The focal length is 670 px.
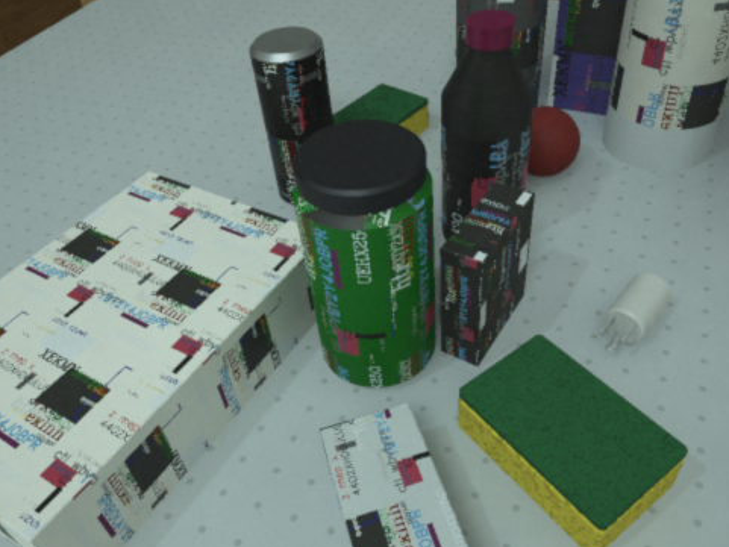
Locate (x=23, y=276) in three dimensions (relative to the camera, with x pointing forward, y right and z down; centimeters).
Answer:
(42.0, -21.3, 0.2)

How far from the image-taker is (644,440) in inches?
13.01

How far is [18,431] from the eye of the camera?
0.335m

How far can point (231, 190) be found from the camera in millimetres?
574

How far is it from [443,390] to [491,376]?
4.6 cm

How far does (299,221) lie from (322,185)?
0.117 ft

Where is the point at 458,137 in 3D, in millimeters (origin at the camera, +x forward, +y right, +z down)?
(428, 61, -88)

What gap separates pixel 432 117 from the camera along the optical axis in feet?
2.079

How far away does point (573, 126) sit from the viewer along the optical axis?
1.698ft

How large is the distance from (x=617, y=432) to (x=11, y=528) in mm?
286

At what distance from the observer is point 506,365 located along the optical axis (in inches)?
14.59

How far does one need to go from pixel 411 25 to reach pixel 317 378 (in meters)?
0.528

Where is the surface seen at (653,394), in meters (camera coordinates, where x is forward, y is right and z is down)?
(0.389, 0.169, 0.071)

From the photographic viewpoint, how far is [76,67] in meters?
0.780

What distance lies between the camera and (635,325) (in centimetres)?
40.2

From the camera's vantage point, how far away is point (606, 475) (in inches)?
12.56

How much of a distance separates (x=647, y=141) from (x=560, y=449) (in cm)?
30.6

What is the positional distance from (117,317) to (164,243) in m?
0.065
